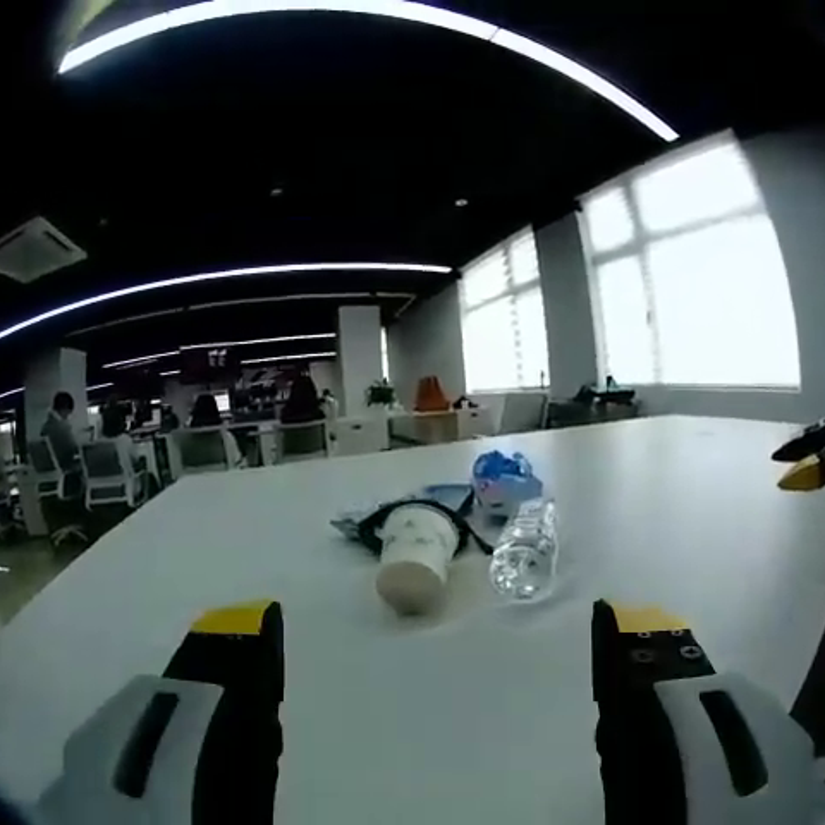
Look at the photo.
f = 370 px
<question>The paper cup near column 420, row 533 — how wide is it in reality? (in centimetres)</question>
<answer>About 5.4 cm.</answer>
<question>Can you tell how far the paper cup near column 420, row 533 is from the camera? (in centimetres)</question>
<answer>I'd estimate 30.6 cm.</answer>
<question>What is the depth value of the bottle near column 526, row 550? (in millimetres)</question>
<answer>275 mm from the camera.</answer>
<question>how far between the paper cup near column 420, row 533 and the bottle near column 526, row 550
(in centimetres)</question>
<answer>About 9.2 cm, straight-line.</answer>
